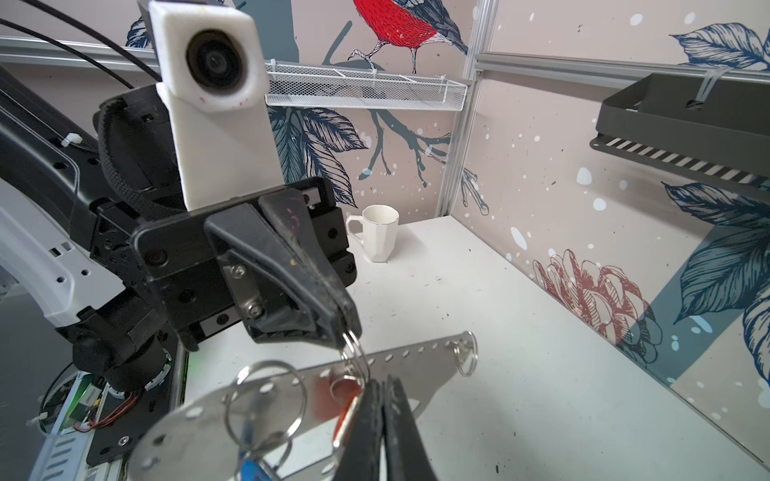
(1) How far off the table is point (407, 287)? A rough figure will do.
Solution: 0 cm
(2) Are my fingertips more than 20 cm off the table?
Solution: Yes
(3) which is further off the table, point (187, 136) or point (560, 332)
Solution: Point (187, 136)
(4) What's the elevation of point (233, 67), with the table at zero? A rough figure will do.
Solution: 39 cm
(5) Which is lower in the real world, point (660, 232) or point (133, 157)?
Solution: Point (660, 232)
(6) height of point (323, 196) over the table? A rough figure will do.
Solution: 33 cm
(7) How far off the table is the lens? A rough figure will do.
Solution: 40 cm
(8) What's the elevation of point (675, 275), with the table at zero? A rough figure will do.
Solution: 15 cm
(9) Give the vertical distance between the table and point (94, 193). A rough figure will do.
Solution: 30 cm
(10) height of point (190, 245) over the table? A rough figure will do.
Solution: 33 cm
